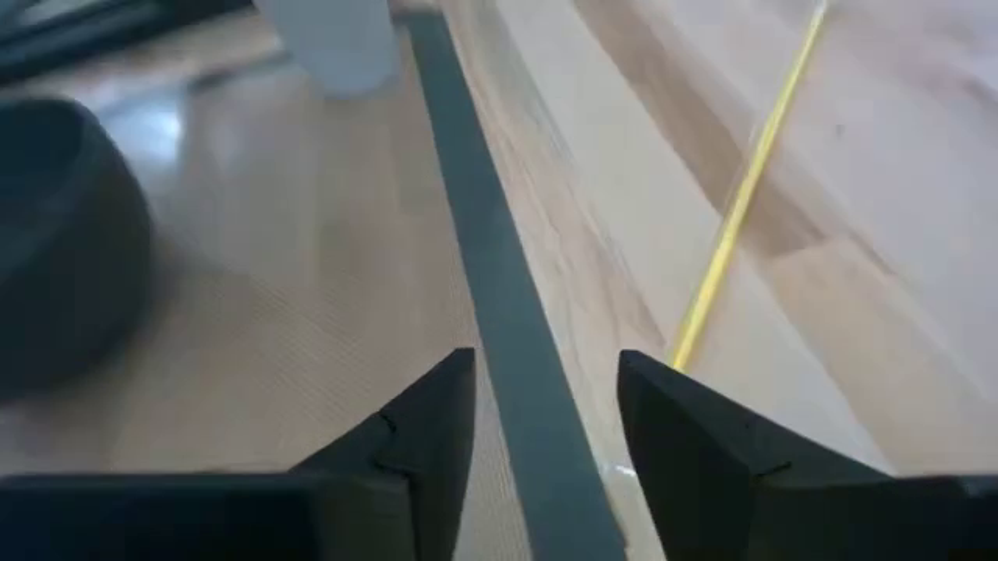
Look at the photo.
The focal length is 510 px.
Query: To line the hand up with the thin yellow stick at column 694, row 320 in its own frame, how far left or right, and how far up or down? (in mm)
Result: It's 61 mm to the right and 23 mm down.
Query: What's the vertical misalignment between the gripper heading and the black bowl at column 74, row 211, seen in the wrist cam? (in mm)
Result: Offset is 16 mm up.
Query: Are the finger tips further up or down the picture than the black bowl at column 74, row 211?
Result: The finger tips are further down in the picture.
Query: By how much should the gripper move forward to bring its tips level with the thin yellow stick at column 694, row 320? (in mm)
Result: The thin yellow stick at column 694, row 320 is 73 mm ahead.
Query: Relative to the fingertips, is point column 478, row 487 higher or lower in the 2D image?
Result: Point column 478, row 487 is lower in the 2D image.
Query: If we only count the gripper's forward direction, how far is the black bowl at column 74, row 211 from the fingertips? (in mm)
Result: Approx. 83 mm.
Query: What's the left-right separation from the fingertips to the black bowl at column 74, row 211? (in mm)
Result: 167 mm to the left, approximately.
